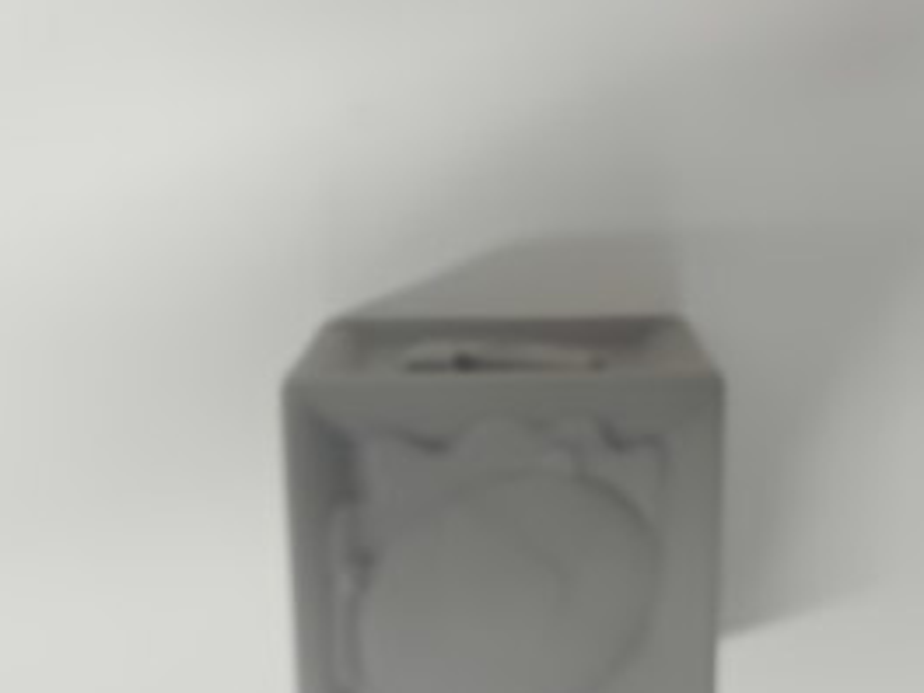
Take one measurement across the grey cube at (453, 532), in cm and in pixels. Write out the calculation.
Actual span ≈ 5.3 cm
Opposite edges: (292, 532), (719, 532)
Apparent span = 719 − 292 = 427 px
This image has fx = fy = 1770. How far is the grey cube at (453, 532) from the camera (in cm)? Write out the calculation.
Distance = focal length × actual span / apparent span = 1770 × 5.3 / 427 = 22.0 cm
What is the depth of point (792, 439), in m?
0.270
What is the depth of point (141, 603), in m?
0.279
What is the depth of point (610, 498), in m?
0.220
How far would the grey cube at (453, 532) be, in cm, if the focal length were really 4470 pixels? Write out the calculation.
Distance = focal length × actual span / apparent span = 4470 × 5.3 / 427 = 55.5 cm
